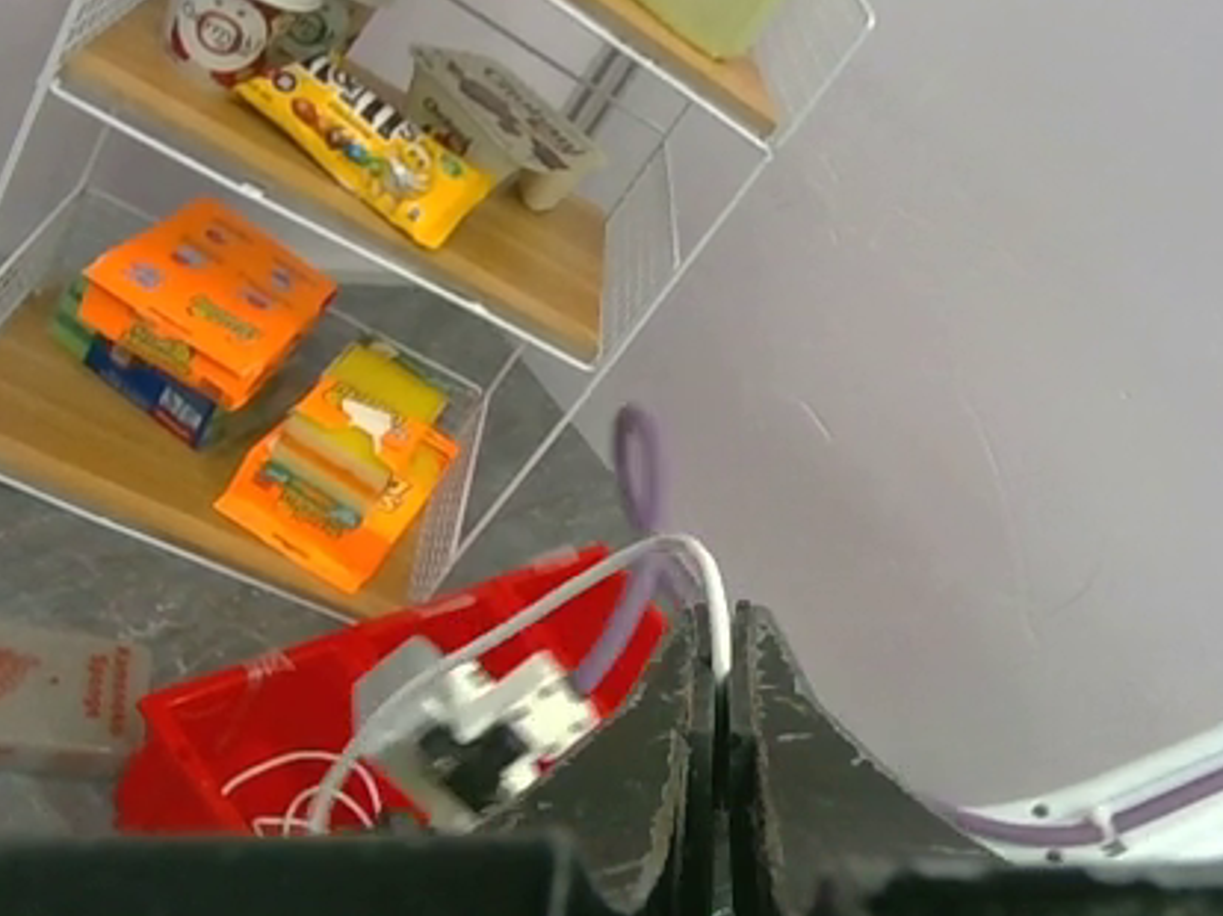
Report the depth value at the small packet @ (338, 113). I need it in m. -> 0.590
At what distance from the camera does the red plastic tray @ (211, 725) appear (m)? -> 0.567
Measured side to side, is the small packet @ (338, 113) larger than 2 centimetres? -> yes
